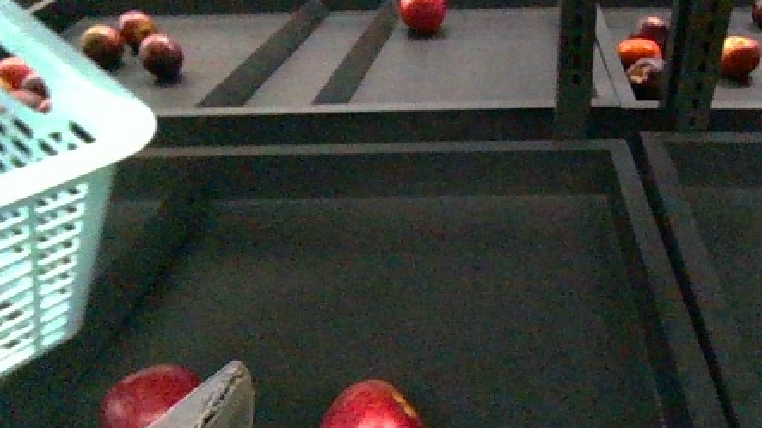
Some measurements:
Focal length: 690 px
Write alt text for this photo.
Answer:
Red fruit sits on dark shelf trays beside a pale turquoise plastic basket.
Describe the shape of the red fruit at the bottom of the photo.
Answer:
The red fruit are roundish.
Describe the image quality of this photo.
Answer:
Grainy and dimly lit.
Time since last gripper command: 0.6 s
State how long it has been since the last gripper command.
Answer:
0.6 s
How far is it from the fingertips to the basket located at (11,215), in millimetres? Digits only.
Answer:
401
